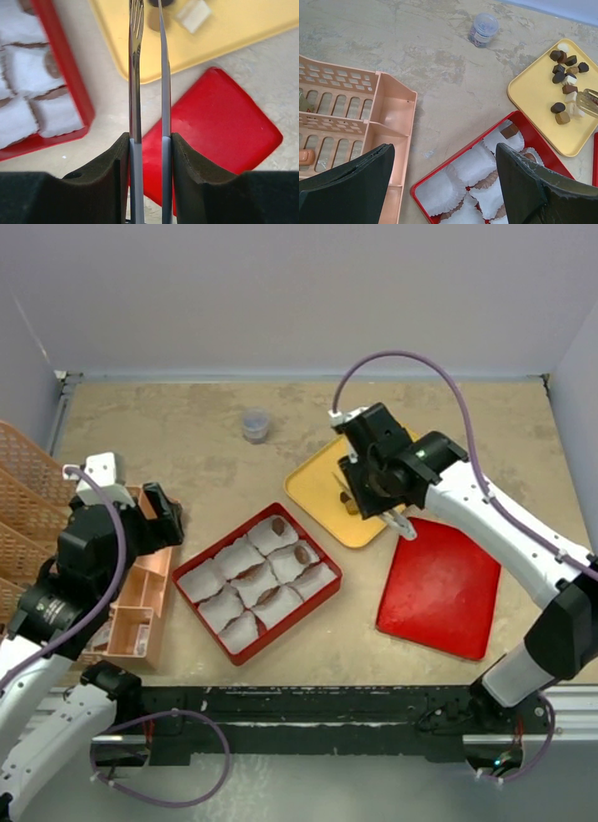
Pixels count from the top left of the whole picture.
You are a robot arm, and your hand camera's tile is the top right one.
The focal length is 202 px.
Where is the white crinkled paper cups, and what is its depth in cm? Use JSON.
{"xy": [473, 163], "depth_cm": 37.9}
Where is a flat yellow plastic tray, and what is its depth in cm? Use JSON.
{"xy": [534, 93], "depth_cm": 48.5}
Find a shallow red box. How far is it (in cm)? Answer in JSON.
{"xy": [465, 150], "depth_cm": 33.7}
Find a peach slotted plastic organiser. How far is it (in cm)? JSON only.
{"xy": [389, 108], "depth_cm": 38.2}
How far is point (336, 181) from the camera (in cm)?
7.7
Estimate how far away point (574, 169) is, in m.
0.444
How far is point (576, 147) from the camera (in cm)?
46.0
